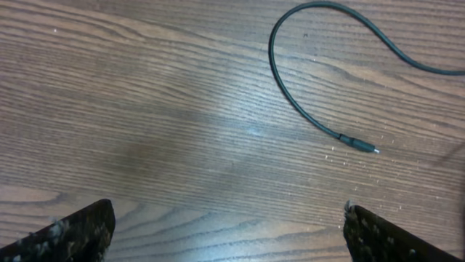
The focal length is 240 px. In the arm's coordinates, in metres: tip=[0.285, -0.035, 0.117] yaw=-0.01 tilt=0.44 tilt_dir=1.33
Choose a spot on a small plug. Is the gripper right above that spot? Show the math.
Small plug: at (352, 142)
Where the gripper would land: (217, 164)
Gap right in the picture ≈ 0.130 m
Gap up in the picture ≈ 0.021 m
Picture right, in the arm's axes = (cos(yaw), sin(yaw)) = (cos(-0.01), sin(-0.01)) = (1.000, -0.010)
Picture up, in the arm's axes = (-sin(yaw), cos(yaw)) = (0.010, 1.000)
Move = gap right * picture right + gap up * picture up = 0.130 * (1.000, -0.010) + 0.021 * (0.010, 1.000) = (0.130, 0.020) m
Goal = tip + move = (0.285, -0.035) + (0.130, 0.020) = (0.415, -0.015) m
Distance to move = sqrt(0.130^2 + 0.020^2) = 0.132 m
Lined up (within 0.02 m)? 0.132 >= 0.02, so no
